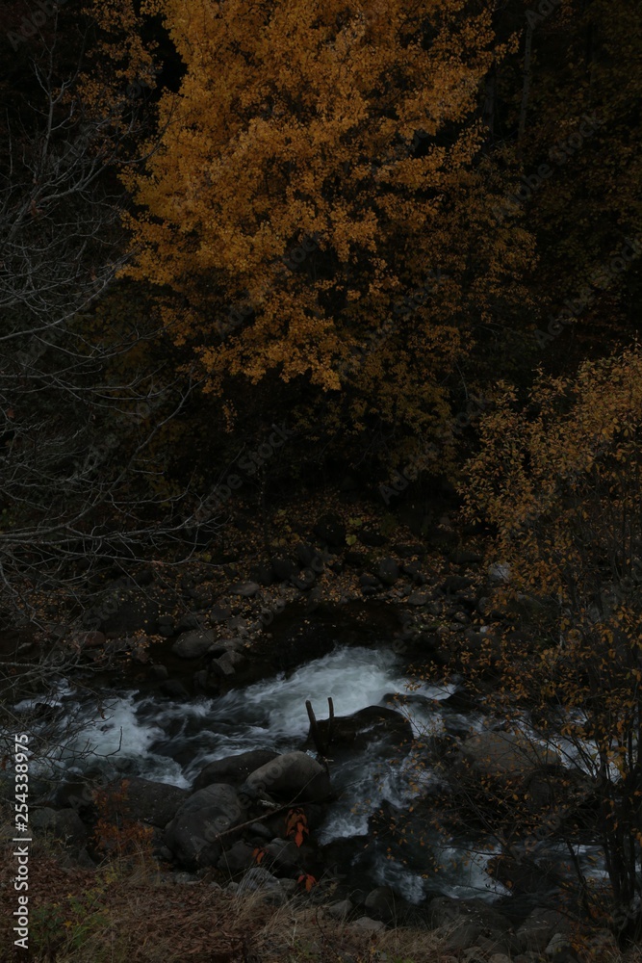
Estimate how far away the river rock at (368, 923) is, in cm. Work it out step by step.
Opposite edges: (355, 920), (384, 930)
Actual span ~ 32.4 cm
Span in pixels = sqrt((384 - 355)**2 + (930 - 920)**2) = 31 px
Focal length ~ 760 px
Distance from the camera = focal length * actual span / span in pixels = 760 * 32.4 / 31 = 794.3 cm
